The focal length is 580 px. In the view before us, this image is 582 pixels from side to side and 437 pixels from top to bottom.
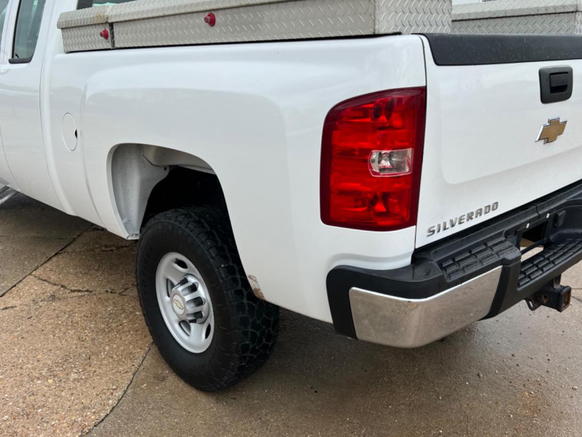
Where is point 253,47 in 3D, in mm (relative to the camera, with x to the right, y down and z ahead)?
(-132, -601, 2030)

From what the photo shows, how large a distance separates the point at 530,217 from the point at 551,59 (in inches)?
24.2

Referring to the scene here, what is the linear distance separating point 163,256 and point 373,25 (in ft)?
4.77

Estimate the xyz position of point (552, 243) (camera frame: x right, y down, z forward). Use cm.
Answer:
(116, 11, 256)

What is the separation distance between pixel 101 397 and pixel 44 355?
21.1 inches

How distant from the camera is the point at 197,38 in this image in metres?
2.29

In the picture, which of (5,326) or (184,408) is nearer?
(184,408)

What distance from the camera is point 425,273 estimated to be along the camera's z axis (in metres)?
1.80

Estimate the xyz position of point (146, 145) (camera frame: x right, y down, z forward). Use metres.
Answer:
(-0.65, -0.33, 2.59)

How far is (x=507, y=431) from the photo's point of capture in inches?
96.8

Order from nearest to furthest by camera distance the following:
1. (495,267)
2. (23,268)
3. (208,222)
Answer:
1. (495,267)
2. (208,222)
3. (23,268)

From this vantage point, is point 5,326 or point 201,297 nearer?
point 201,297

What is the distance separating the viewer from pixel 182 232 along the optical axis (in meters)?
2.44

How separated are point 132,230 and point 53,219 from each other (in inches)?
106

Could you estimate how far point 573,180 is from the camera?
2.64m

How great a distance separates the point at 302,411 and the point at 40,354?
4.72 feet

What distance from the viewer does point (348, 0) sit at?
1.76 metres

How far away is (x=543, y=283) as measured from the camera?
2.26 m

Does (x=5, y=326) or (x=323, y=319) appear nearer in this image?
(x=323, y=319)

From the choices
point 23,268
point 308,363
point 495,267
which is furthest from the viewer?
point 23,268

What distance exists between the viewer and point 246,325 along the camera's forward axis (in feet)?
7.74

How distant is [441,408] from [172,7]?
2083 millimetres

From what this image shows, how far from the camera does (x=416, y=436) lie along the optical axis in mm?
2438
